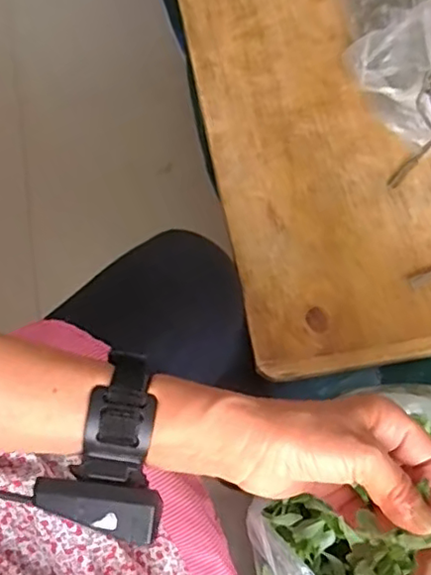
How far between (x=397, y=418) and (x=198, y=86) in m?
0.447

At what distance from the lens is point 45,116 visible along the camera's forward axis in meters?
1.640

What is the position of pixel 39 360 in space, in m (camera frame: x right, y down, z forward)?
(-0.093, 0.040, 0.321)

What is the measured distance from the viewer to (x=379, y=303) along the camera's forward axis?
1.865 feet

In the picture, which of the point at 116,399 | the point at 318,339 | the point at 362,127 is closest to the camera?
the point at 116,399

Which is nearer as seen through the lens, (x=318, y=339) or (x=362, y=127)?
(x=318, y=339)

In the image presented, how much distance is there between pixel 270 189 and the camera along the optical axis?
61.7 centimetres

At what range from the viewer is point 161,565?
43.7 centimetres

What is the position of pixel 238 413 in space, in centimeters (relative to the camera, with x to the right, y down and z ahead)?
(1.2, 6.9, 32.5)

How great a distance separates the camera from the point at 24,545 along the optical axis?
39.3cm

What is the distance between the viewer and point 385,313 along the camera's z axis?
0.564 metres

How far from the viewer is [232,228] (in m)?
0.601

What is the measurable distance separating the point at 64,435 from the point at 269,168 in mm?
388

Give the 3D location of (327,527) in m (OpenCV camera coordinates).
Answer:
(0.087, 0.187, 0.456)

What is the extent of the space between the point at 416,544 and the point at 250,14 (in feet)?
1.865

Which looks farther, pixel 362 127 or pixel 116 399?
pixel 362 127

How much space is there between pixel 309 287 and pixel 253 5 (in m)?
0.324

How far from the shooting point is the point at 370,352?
55.3cm

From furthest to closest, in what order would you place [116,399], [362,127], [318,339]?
[362,127], [318,339], [116,399]

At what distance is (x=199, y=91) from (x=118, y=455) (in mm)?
454

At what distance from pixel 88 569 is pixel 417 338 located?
1.140 ft

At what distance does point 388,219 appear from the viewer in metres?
0.604
